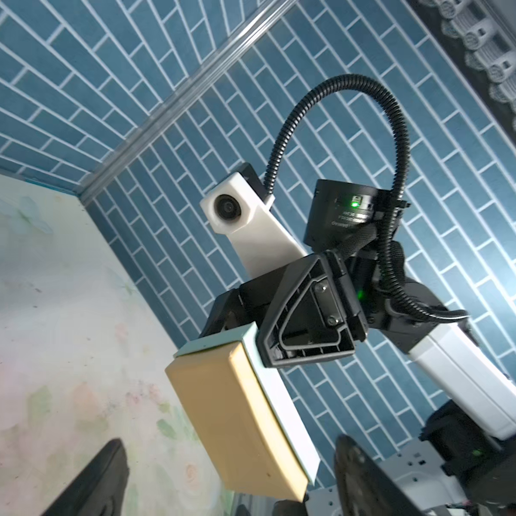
What's the along-axis gap between the gripper tips and the small tan box at (211, 377)?

1.5 inches

What's the horizontal offset of the small tan box at (211, 377) from the tool tip in this view?

0.3 inches to the left

